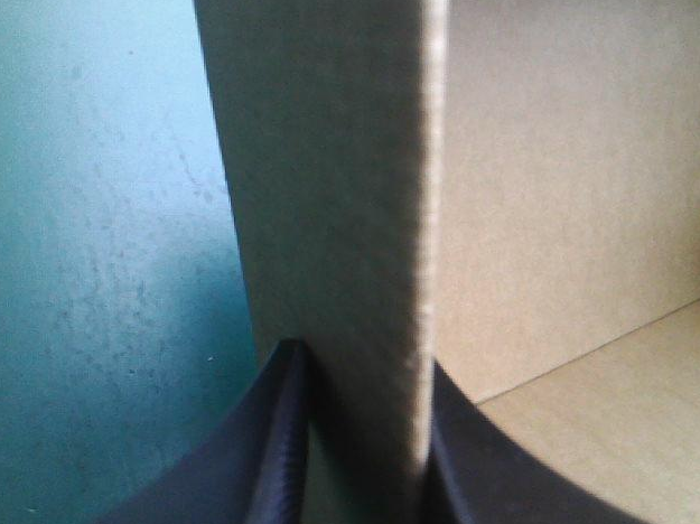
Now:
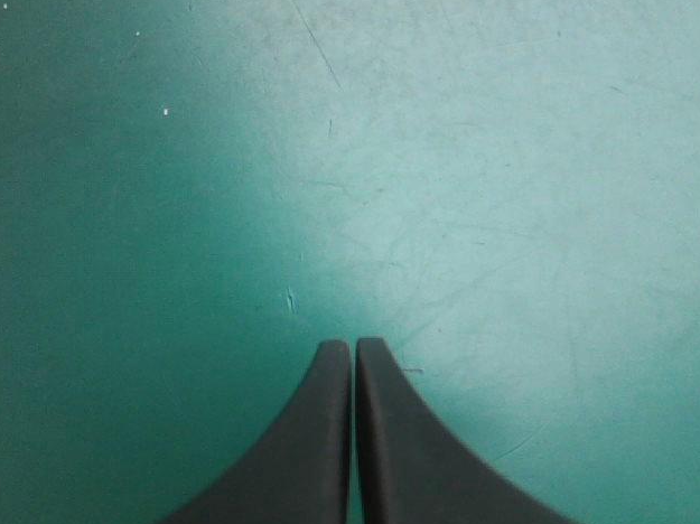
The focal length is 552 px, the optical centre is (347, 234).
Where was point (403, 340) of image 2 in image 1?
out of view
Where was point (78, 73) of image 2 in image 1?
out of view
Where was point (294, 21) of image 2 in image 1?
out of view
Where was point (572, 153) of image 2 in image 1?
out of view
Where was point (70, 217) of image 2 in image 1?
out of view
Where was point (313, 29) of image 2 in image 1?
out of view
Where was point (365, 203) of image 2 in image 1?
out of view
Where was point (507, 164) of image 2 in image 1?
out of view
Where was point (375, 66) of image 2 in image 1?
out of view
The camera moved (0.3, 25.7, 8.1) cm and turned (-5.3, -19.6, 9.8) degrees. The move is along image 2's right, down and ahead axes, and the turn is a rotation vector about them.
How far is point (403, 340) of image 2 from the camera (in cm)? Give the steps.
Same point in image 1: out of view, so can't triangulate
Estimated depth ≈ 20.1 cm
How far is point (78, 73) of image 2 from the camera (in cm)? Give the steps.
Same point in image 1: out of view, so can't triangulate
Estimated depth ≈ 21.6 cm
